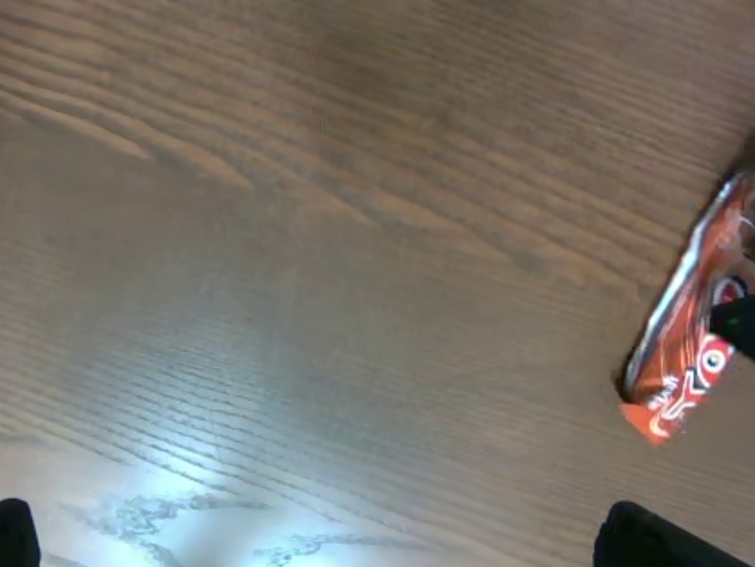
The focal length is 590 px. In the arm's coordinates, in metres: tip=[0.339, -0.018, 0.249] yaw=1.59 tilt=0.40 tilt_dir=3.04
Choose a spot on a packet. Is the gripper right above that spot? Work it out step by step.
Packet: pixel (701, 334)
Going straight down, the gripper lands at: (291, 354)
Offset right in the picture ≈ 0.240 m
Offset up in the picture ≈ 0.015 m
Picture right, in the arm's axes = (cos(yaw), sin(yaw)) = (cos(1.59), sin(1.59)) = (-0.019, 1.000)
Picture up, in the arm's axes = (-sin(yaw), cos(yaw)) = (-1.000, -0.019)
Move = offset right × picture right + offset up × picture up = 0.240 × (-0.019, 1.000) + 0.015 × (-1.000, -0.019) = (-0.020, 0.240) m
Goal = tip + move = (0.339, -0.018) + (-0.020, 0.240) = (0.319, 0.222) m
Distance to move = √((-0.020)² + 0.240²) = 0.241 m
Lined up (within 0.02 m)? 0.241 ≥ 0.02, so no
